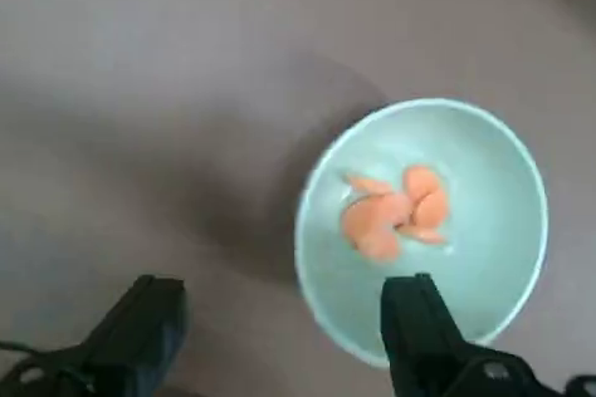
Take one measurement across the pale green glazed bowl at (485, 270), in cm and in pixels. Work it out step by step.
True size ≈ 11.5 cm
Opposite edges: (296, 256), (546, 199)
Apparent size = √((546 − 296)² + (256 − 199)²) = 256 px
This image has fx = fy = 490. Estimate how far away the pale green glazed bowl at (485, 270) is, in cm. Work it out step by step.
Depth = focal length × true size ÷ apparent size = 490 × 11.5 ÷ 256 = 22.0 cm
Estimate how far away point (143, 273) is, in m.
0.238
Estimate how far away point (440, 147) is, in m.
0.247
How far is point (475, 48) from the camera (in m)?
0.274
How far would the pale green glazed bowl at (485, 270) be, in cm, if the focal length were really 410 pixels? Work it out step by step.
Depth = focal length × true size ÷ apparent size = 410 × 11.5 ÷ 256 = 18.4 cm
